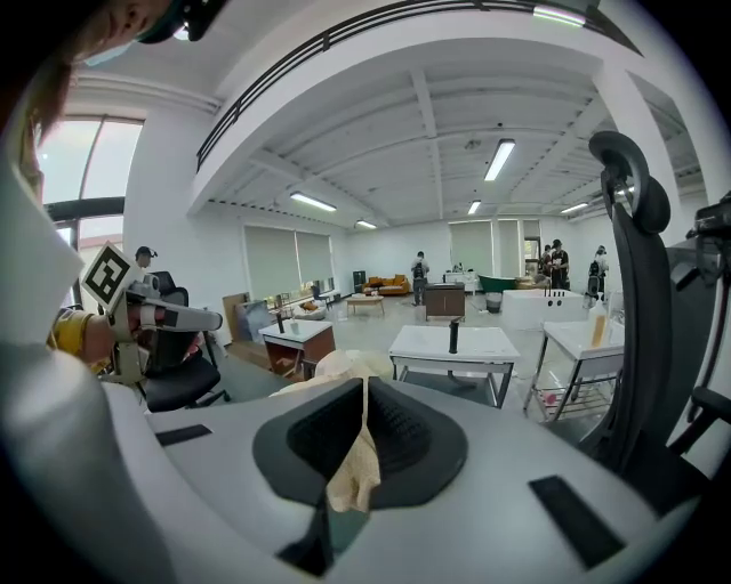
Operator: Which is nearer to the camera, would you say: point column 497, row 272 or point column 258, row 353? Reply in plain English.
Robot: Point column 258, row 353 is closest.
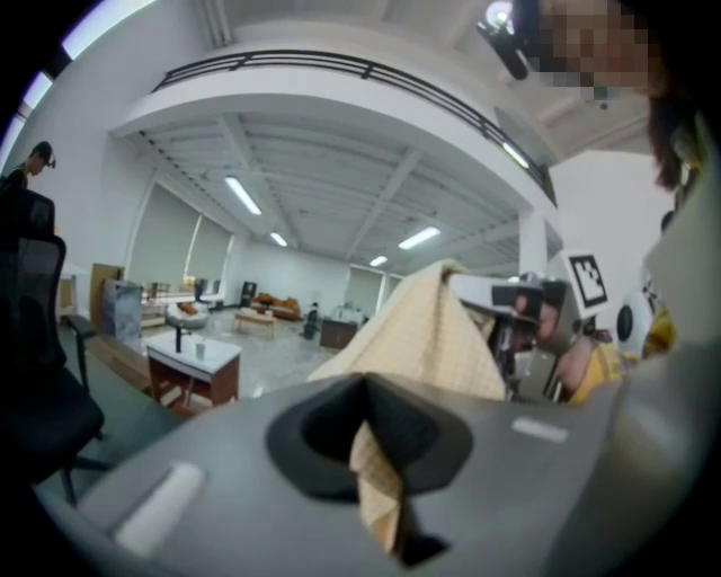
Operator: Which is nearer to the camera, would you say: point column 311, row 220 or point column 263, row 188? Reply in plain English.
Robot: Point column 263, row 188 is closest.
